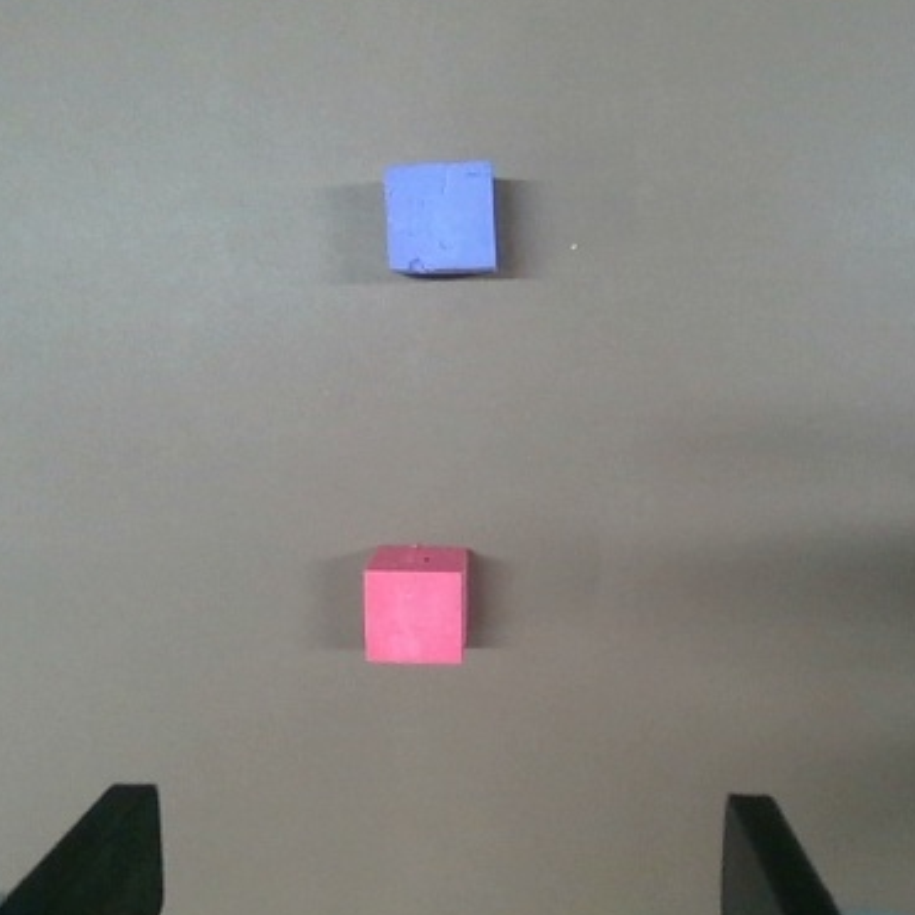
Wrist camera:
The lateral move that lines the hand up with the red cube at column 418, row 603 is 43 mm left.
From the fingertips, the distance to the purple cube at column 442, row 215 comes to 437 mm.
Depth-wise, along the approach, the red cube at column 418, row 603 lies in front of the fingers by 418 mm.
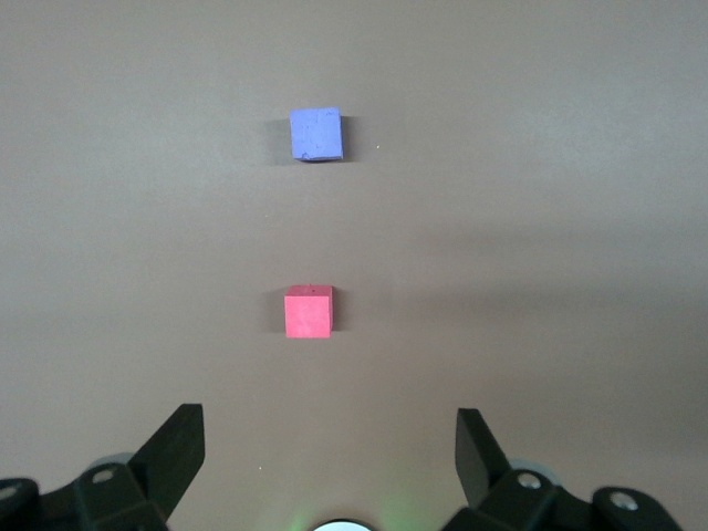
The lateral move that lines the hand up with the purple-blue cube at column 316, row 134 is 41 mm left.
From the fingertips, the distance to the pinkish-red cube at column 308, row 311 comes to 416 mm.
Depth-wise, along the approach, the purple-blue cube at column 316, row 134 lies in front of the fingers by 386 mm.
